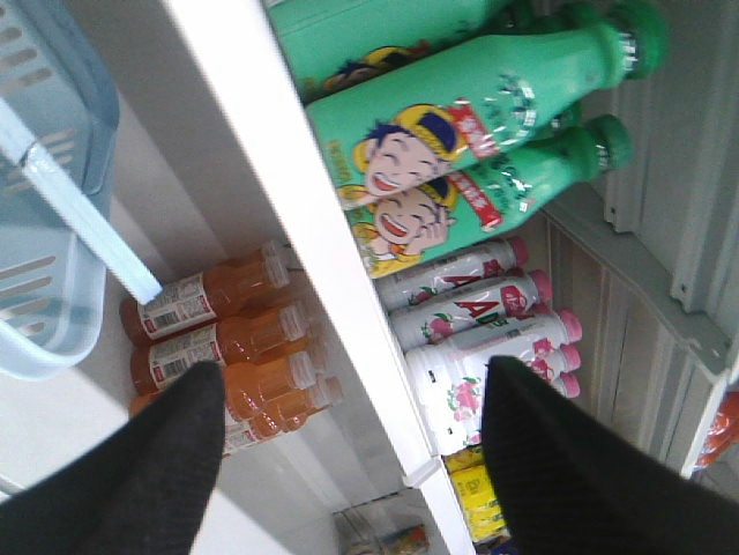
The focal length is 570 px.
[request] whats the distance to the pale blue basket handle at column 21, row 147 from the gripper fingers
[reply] around 0.199 meters
